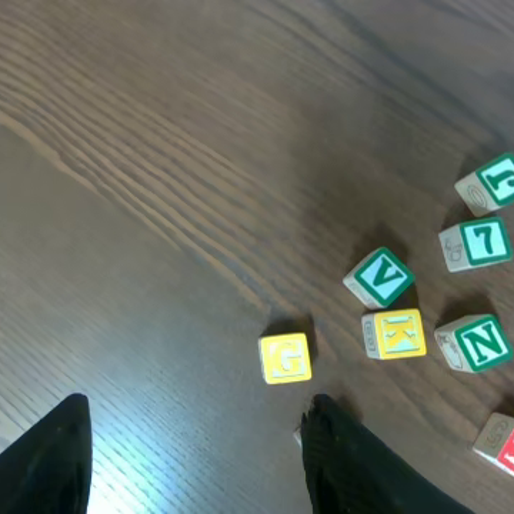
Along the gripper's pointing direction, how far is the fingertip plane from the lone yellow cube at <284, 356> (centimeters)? 17.4 centimeters
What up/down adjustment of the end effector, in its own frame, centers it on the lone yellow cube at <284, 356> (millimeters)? down by 120 millimeters
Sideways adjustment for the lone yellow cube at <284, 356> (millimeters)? right by 60 millimeters
